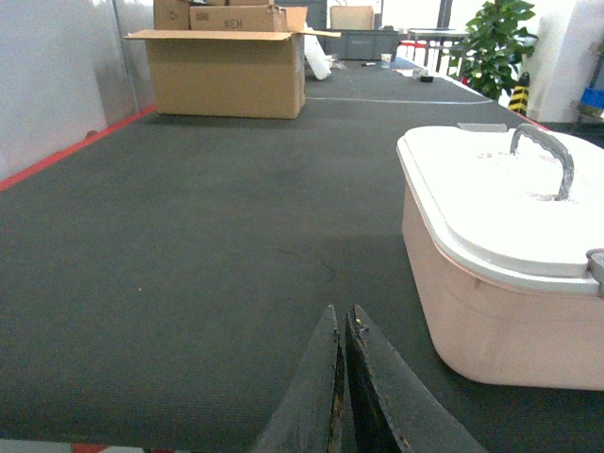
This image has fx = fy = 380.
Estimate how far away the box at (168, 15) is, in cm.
111.8
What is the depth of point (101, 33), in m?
1.083
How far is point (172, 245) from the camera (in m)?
0.550
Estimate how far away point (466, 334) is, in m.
0.305
